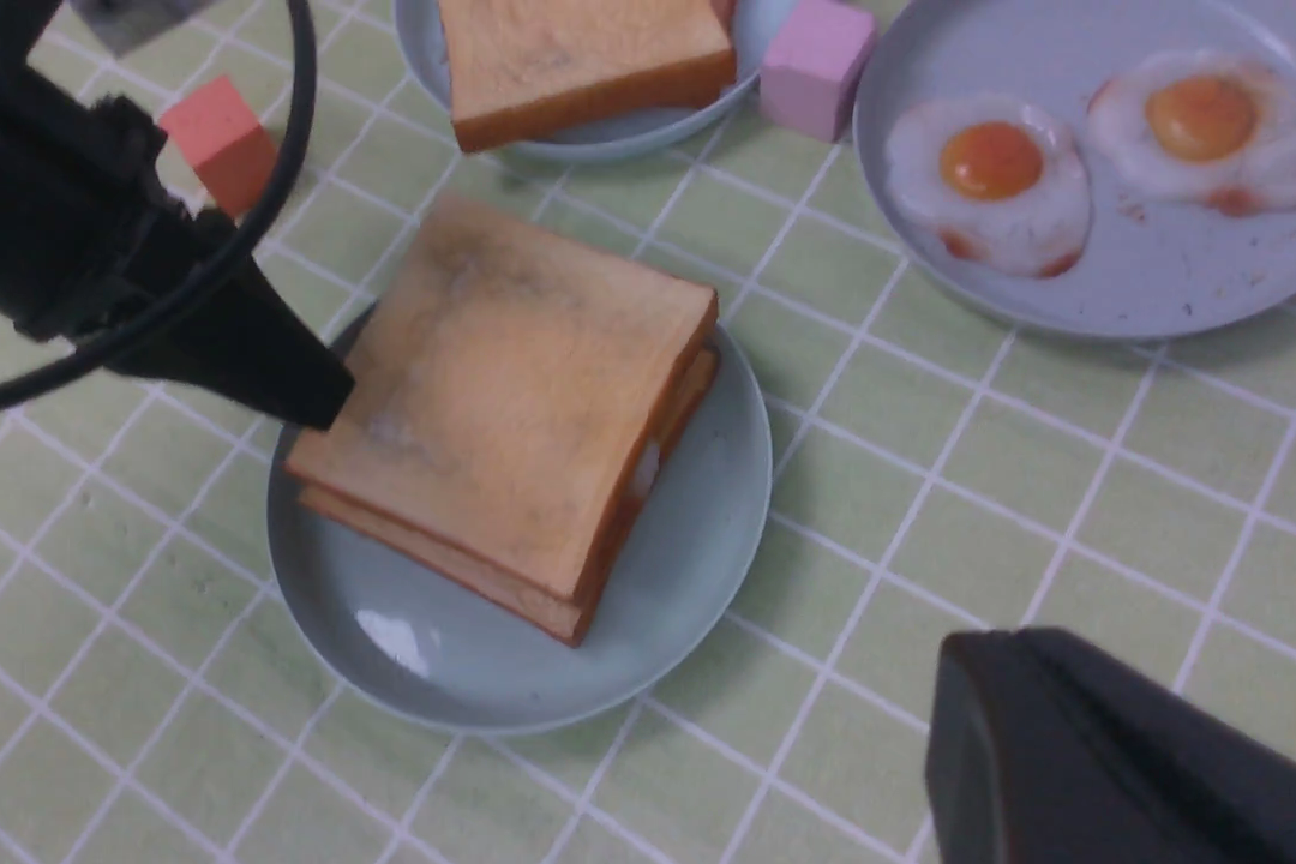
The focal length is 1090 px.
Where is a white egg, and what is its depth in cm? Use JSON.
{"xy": [1020, 232], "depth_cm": 41.0}
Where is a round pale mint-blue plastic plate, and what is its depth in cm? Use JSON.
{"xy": [636, 133], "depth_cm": 45.8}
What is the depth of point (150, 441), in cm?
44.4
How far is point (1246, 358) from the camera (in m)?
0.386
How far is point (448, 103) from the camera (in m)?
0.472
